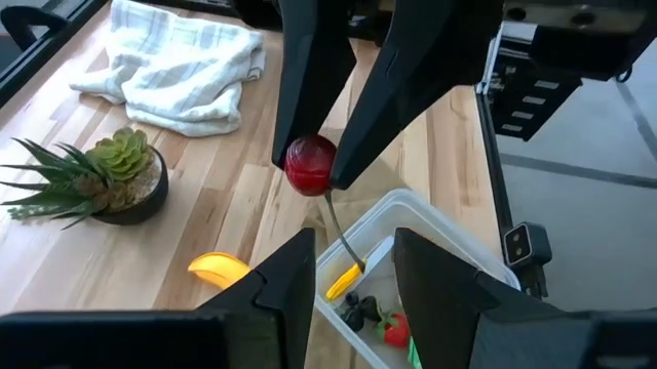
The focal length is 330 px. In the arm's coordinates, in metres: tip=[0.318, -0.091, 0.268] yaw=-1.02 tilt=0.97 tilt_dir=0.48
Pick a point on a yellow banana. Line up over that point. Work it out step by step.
Yellow banana: pixel (219, 269)
Where the gripper would land: (312, 365)
Gap right in the picture ≈ -0.105 m
Gap up in the picture ≈ 0.087 m
Picture right, in the arm's axes = (cos(yaw), sin(yaw)) = (cos(-1.02), sin(-1.02)) = (0.523, -0.852)
Picture up, in the arm's axes = (-sin(yaw), cos(yaw)) = (0.852, 0.523)
Move = gap right · picture right + gap up · picture up = -0.105 · (0.523, -0.852) + 0.087 · (0.852, 0.523) = (0.019, 0.135) m
Goal = tip + move = (0.318, -0.091) + (0.019, 0.135) = (0.337, 0.044) m
Distance to move = √(0.019² + 0.135²) = 0.136 m
Lined up before the move (within 0.02 m)? 0.136 ≥ 0.02, so no
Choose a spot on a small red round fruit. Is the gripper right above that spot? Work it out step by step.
Small red round fruit: pixel (311, 163)
Where the gripper would land: (312, 365)
Gap right in the picture ≈ -0.018 m
Gap up in the picture ≈ 0.028 m
Picture right, in the arm's axes = (cos(yaw), sin(yaw)) = (cos(-1.02), sin(-1.02)) = (0.523, -0.852)
Picture up, in the arm's axes = (-sin(yaw), cos(yaw)) = (0.852, 0.523)
Move = gap right · picture right + gap up · picture up = -0.018 · (0.523, -0.852) + 0.028 · (0.852, 0.523) = (0.014, 0.030) m
Goal = tip + move = (0.318, -0.091) + (0.014, 0.030) = (0.332, -0.061) m
Distance to move = √(0.014² + 0.030²) = 0.033 m
Lined up (within 0.02 m)? 0.033 ≥ 0.02, so no
